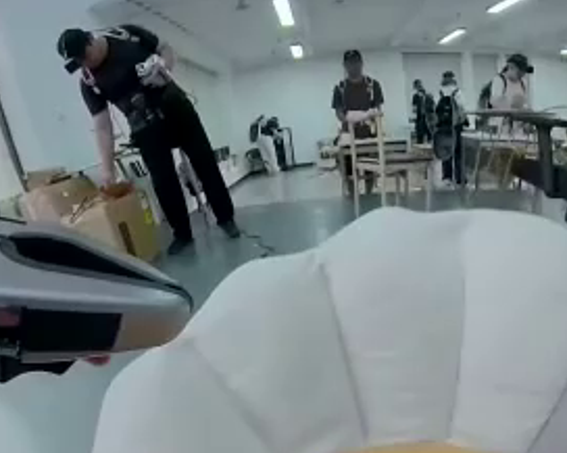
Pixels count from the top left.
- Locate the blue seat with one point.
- No blue seat in view, so I can't say.
- Given pixel 445,305 and pixel 40,184, return the one farther from the camera.
- It would be pixel 40,184.
- If I drew a straight line from pixel 370,287 to the white petal-shaped seat seen at 501,332, how long would it be? No need to be exact.
- Best guess: 20 cm.
